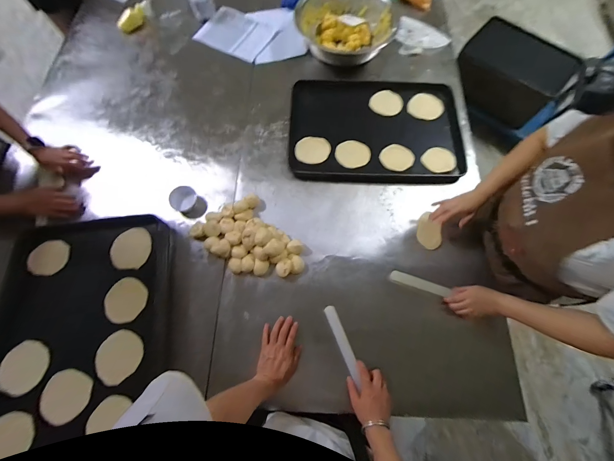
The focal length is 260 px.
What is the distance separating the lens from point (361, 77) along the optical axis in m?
1.006

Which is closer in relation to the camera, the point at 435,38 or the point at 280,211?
the point at 280,211

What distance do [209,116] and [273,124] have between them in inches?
9.34

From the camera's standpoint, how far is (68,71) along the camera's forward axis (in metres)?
0.974

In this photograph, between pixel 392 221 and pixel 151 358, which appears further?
pixel 392 221

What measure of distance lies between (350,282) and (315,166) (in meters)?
0.391

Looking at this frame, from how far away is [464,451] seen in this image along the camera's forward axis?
121.1 cm

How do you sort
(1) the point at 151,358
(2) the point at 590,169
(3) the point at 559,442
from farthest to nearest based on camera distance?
(3) the point at 559,442, (1) the point at 151,358, (2) the point at 590,169

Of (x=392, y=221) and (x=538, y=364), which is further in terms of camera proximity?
(x=538, y=364)

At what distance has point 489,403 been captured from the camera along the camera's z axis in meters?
0.681

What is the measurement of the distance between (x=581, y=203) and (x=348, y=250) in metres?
0.503

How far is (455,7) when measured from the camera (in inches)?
73.27

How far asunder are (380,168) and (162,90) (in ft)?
2.747

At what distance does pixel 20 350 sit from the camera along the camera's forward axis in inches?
23.65

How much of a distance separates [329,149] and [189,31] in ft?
2.618

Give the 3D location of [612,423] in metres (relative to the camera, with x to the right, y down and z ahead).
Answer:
(1.434, 0.904, 1.240)

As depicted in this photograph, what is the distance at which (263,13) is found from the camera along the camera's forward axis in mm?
1116

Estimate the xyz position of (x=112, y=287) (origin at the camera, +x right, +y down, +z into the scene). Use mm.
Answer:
(-494, 146, 671)

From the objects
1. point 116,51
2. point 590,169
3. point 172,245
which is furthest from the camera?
point 116,51

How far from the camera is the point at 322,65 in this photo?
100.0 centimetres

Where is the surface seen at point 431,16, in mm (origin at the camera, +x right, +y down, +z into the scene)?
(532, -914, 1129)

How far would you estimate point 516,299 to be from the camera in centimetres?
63.9

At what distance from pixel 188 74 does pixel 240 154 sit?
430mm
